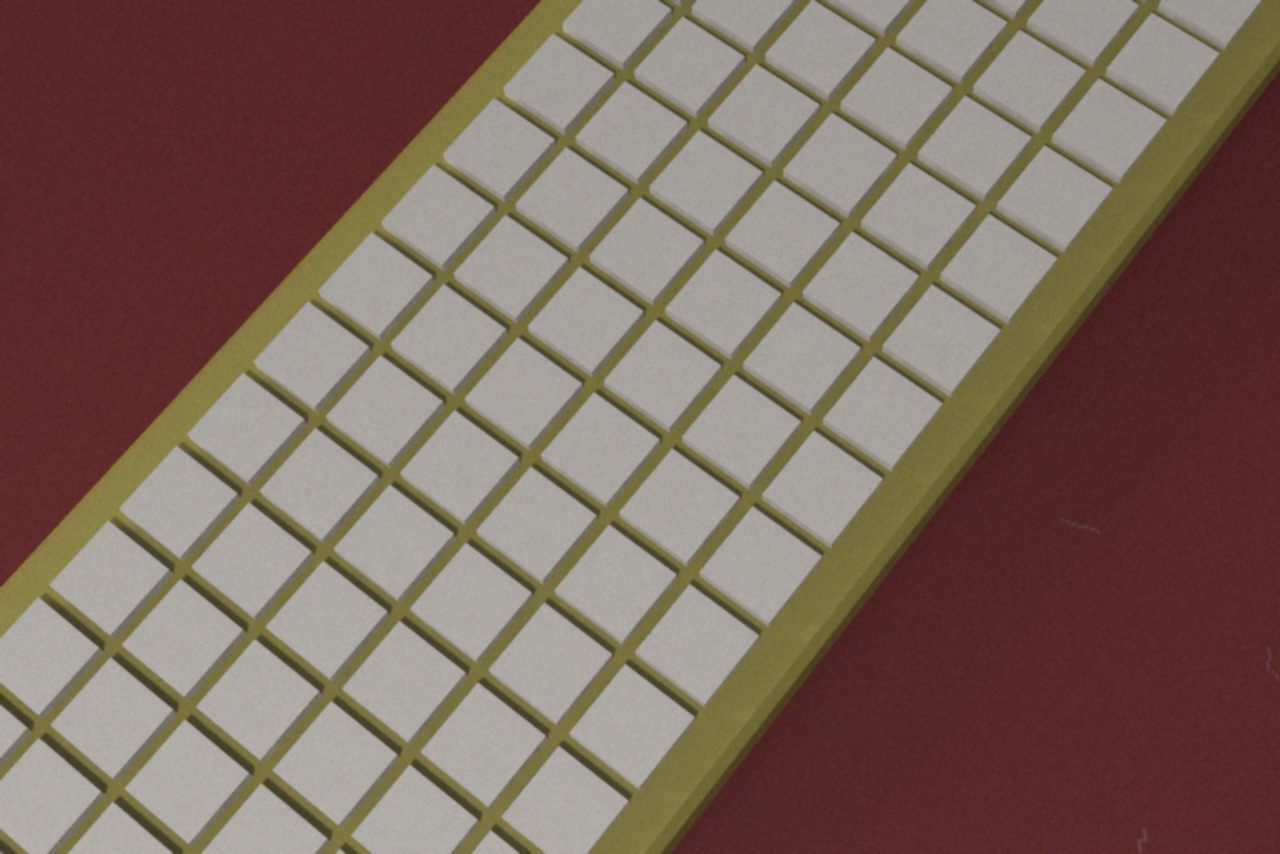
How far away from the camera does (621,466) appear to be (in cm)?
38.1

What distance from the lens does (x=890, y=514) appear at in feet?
1.238

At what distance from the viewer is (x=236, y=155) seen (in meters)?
0.430

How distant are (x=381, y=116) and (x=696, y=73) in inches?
2.75

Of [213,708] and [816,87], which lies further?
[816,87]

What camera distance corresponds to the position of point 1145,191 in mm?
399

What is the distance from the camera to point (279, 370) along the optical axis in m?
0.392

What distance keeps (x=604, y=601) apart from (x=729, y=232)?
80 millimetres

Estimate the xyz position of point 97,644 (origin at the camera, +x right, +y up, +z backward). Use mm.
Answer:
(-101, -41, -377)

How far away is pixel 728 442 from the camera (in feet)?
1.251

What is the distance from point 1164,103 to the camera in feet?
1.320

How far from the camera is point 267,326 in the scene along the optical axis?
1.310 ft

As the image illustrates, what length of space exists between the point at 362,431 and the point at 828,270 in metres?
0.095

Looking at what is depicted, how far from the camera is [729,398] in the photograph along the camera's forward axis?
15.14 inches

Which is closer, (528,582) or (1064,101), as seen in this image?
(528,582)

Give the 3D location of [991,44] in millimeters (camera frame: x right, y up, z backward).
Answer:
(71, 78, -411)

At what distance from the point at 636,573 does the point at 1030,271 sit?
9.7cm

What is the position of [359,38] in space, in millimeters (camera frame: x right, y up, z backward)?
(-61, 84, -439)

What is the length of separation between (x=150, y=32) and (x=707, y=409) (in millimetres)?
157

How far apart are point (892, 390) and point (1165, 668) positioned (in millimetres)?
72
